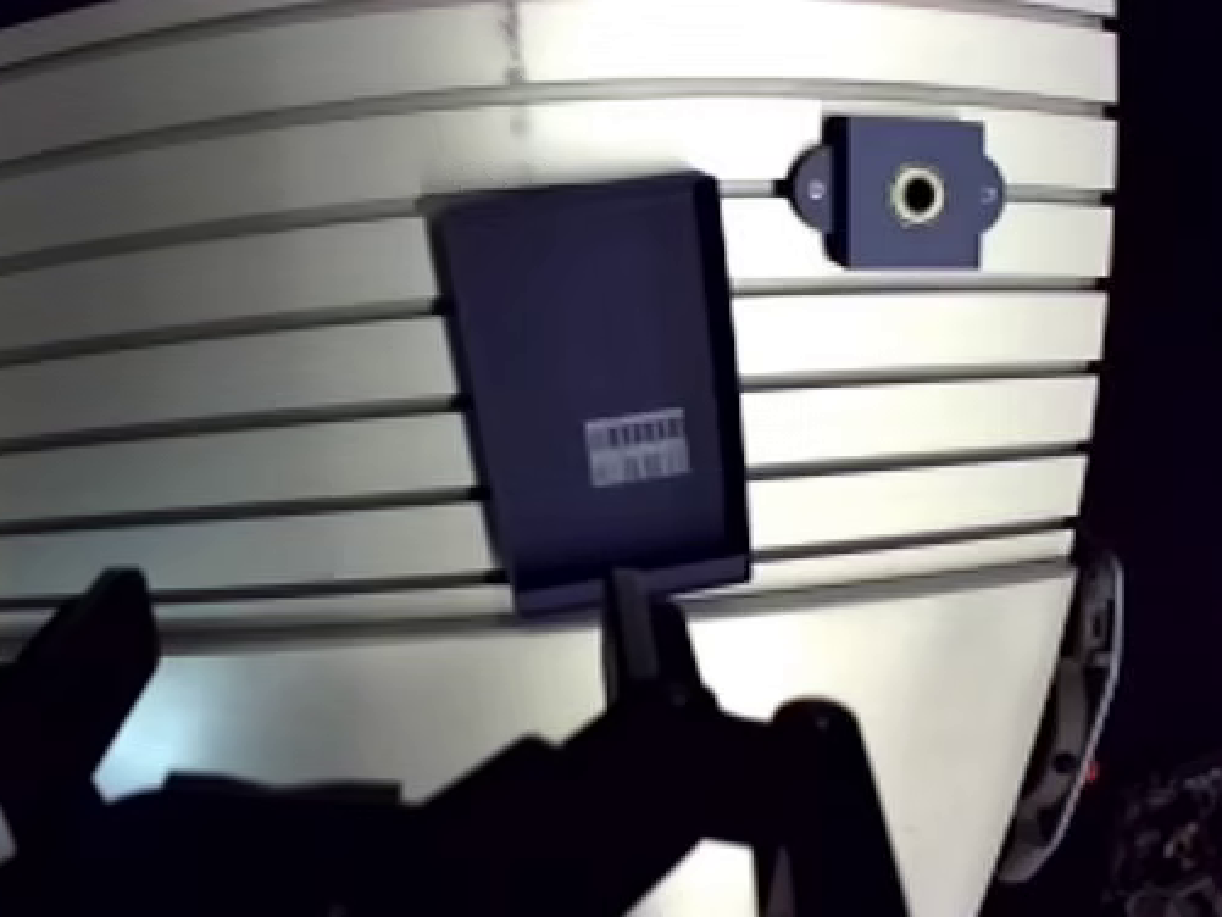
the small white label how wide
3.4 cm.
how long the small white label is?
5.0 cm.
